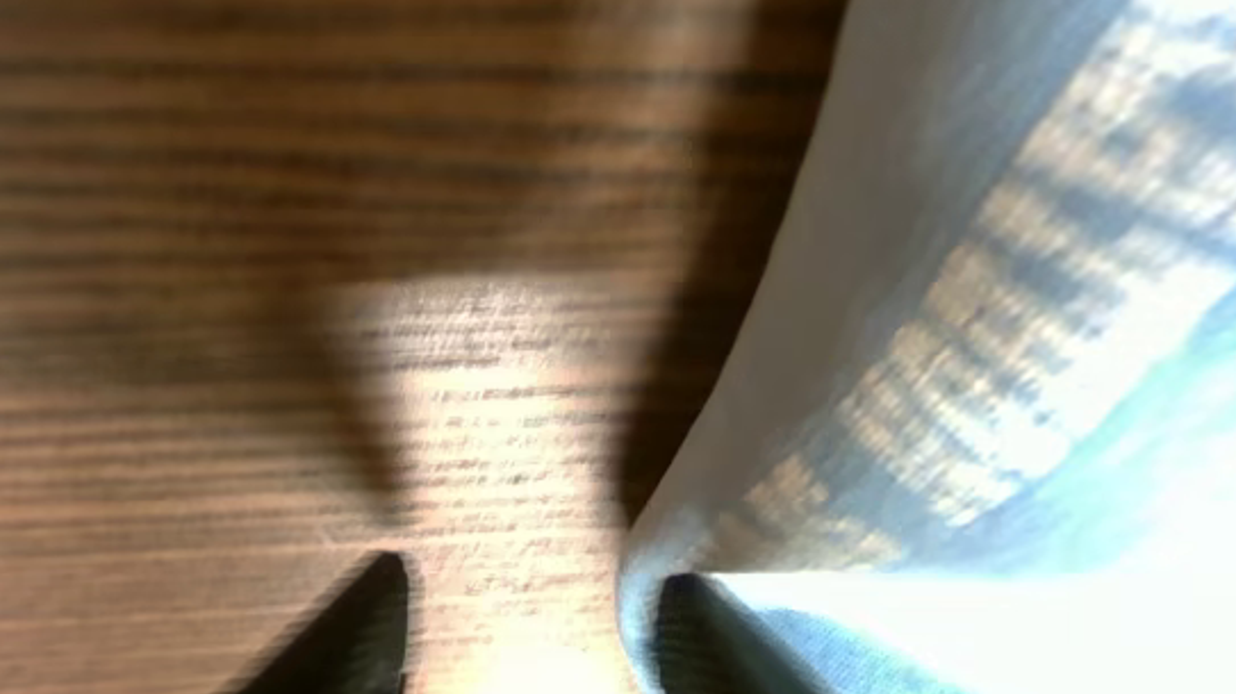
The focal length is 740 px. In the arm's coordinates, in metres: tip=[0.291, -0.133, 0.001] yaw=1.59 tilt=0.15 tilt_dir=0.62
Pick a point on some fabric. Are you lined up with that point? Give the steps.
Fabric: at (963, 483)
Spot straight below the gripper: (526, 522)
Gap right in the picture ~ 0.056 m
Gap up in the picture ~ 0.013 m
Picture right, in the arm's axes = (cos(yaw), sin(yaw)) = (cos(1.59), sin(1.59)) = (-0.019, 1.000)
Picture up, in the arm's axes = (-sin(yaw), cos(yaw)) = (-1.000, -0.019)
Move = gap right * picture right + gap up * picture up = 0.056 * (-0.019, 1.000) + 0.013 * (-1.000, -0.019) = (-0.014, 0.056) m
Target = tip + move = (0.291, -0.133) + (-0.014, 0.056) = (0.277, -0.077) m
Distance to move = sqrt((-0.014)**2 + 0.056**2) = 0.058 m
Lined up (within 0.02 m)? 0.058 >= 0.02, so no
